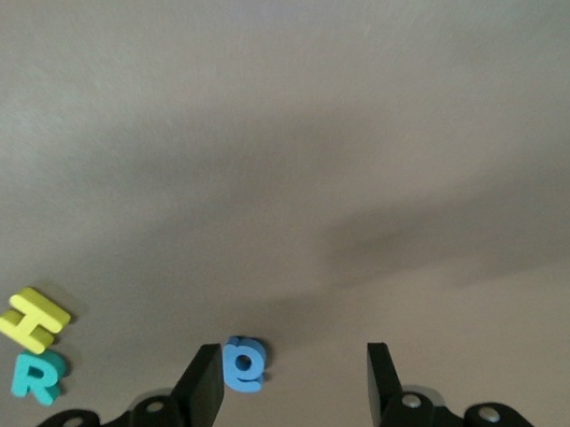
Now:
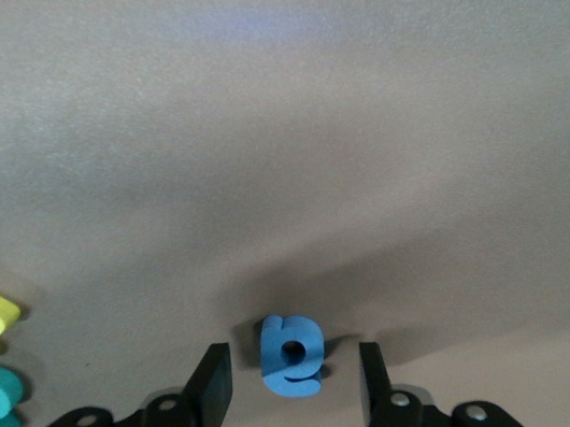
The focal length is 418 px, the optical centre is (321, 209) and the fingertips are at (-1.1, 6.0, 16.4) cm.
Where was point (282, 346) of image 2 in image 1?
[236, 358]
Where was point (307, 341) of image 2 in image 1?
[253, 356]
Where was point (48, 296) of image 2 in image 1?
[90, 310]
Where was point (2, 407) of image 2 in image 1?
[53, 378]
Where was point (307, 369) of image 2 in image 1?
[252, 373]
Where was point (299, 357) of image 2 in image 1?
[248, 366]
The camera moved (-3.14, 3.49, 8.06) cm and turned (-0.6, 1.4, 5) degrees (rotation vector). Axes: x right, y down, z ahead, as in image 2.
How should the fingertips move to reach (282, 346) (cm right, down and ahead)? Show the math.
Same point in image 1: (236, 358)
Lens distortion: small
Without the rotation = (236, 358) rotated by (0.6, -1.4, -5) degrees = (239, 361)
Disparity in x = 239 − 282 = -43 px
Pixels from centre = 239 − 321 = -82 px
Depth = (focal length × move right − pixels from centre × move ahead) ÷ disparity = (418 × (-3.14) − (-82) × 8.06) ÷ (-43) = (-1312.52 − (-660.92)) ÷ (-43) = -651.6 ÷ (-43) = 15.2 cm
Right of the camera = (x − centre x) × depth ÷ focal length = (282 − 321) × 15.2 ÷ 418 = -1.4 cm
Down from the camera = (y − centre y) × depth ÷ focal length = (346 − 209) × 15.2 ÷ 418 = 5.0 cm
From the fingertips = (right, down, depth) − fingertips = (-1.4, 5.0, 15.2) − (-1.1, 6.0, 16.4) = (-0.3, -1.0, -1.2) cm
Between the fingers? maybe
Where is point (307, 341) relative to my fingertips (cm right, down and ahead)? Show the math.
Same point in image 1: (253, 356)
Lens distortion: small
Without the rotation = (253, 356) rotated by (0.6, -1.4, -5) degrees = (256, 357)
Disparity in x = 256 − 307 = -51 px
Pixels from centre = 256 − 321 = -65 px
Depth = (focal length × move right − pixels from centre × move ahead) ÷ disparity = (418 × (-3.14) − (-65) × 8.06) ÷ (-51) = (-1312.52 − (-523.9)) ÷ (-51) = -788.62 ÷ (-51) = 15.5 cm
Right of the camera = (x − centre x) × depth ÷ focal length = (307 − 321) × 15.5 ÷ 418 = -0.5 cm
Down from the camera = (y − centre y) × depth ÷ focal length = (341 − 209) × 15.5 ÷ 418 = 4.9 cm
From the fingertips = (right, down, depth) − fingertips = (-0.5, 4.9, 15.5) − (-1.1, 6.0, 16.4) = (0.6, -1.1, -0.9) cm
Between the fingers? maybe
